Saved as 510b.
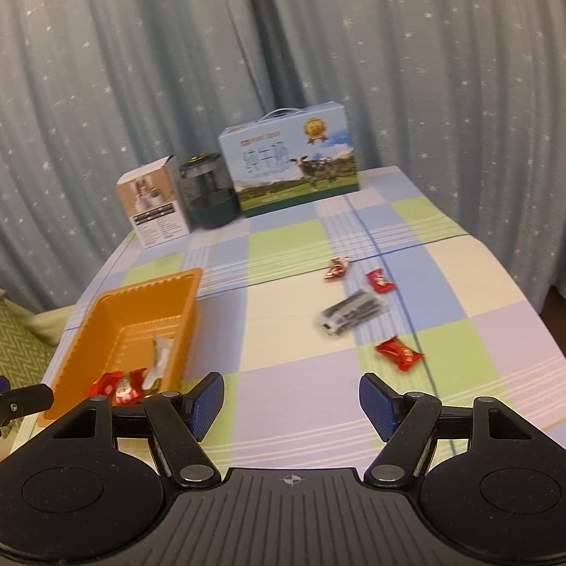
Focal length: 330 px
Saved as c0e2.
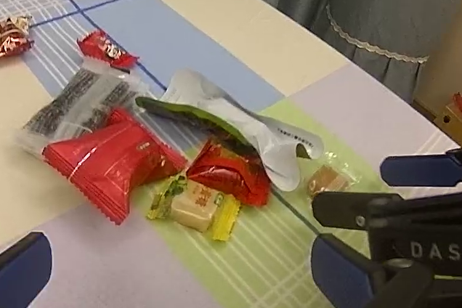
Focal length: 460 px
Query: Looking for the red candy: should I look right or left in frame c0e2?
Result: left
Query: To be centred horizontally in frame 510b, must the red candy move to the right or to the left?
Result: left
